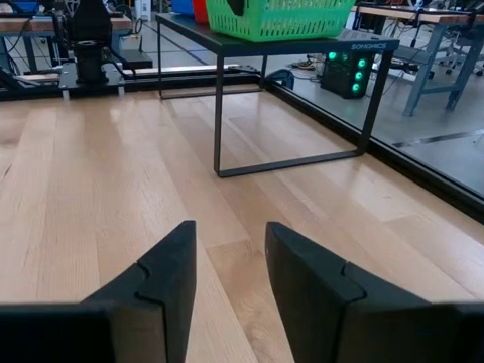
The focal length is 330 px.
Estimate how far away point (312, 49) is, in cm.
35.6
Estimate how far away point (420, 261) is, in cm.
29.2
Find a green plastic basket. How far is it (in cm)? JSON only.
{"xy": [276, 20], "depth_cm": 32.9}
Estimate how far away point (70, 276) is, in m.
0.27
